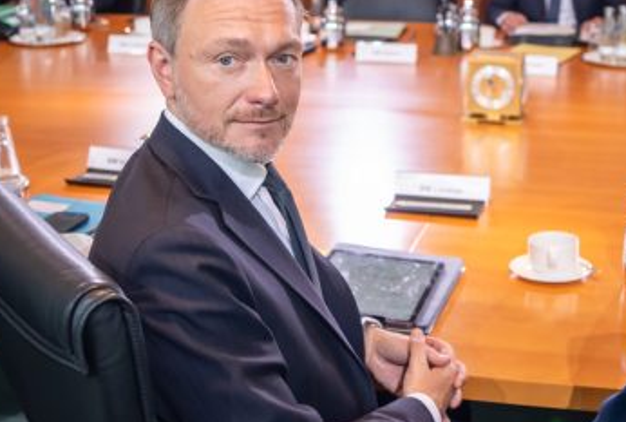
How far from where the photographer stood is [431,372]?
1.80 m

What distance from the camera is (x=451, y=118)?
3.44m

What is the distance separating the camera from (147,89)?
3868mm

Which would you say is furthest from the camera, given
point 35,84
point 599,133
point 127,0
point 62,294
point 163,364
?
point 127,0

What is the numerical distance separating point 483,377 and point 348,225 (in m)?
0.75

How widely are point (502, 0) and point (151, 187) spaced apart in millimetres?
3976

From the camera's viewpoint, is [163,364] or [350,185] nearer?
[163,364]

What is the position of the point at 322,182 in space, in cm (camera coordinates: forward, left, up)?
(284, -2, 7)

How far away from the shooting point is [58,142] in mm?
3202

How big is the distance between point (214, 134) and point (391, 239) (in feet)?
2.66

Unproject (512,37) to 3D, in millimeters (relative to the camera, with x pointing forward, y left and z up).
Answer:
(4585, -736, 639)

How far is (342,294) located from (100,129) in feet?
5.22

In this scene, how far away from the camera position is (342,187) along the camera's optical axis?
280 cm

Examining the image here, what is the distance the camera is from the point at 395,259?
2.29 m

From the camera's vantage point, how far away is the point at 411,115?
11.4 feet

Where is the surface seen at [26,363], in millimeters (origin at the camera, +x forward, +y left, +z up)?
(1281, 294, -156)

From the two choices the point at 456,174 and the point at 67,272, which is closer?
the point at 67,272

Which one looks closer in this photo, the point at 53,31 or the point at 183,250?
the point at 183,250

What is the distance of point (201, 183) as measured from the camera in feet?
5.25

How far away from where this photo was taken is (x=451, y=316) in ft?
6.80

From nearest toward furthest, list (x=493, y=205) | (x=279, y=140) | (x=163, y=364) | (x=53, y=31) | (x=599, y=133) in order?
1. (x=163, y=364)
2. (x=279, y=140)
3. (x=493, y=205)
4. (x=599, y=133)
5. (x=53, y=31)

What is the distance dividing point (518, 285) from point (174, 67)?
797 millimetres

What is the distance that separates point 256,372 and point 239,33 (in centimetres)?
53
